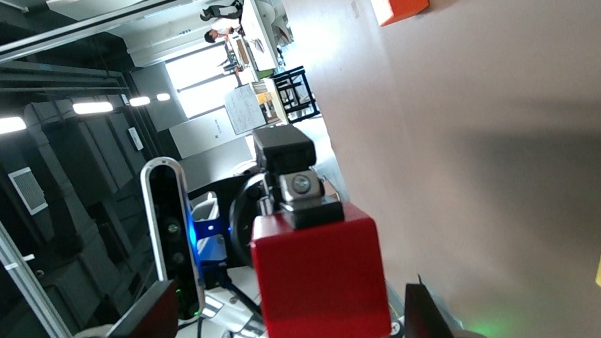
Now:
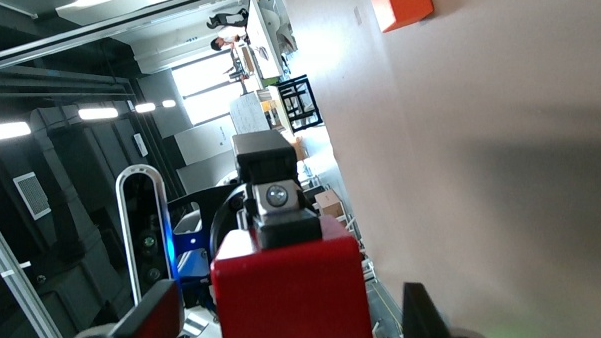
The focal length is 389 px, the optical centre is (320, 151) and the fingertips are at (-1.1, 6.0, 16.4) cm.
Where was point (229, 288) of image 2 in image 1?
[266, 262]
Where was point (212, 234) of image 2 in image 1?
[232, 220]
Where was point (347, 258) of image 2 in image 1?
[367, 236]
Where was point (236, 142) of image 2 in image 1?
[258, 136]
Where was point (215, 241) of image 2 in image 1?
[235, 227]
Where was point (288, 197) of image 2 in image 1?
[311, 185]
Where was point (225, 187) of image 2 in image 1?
[240, 177]
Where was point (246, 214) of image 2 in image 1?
[272, 201]
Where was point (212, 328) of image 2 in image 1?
[227, 309]
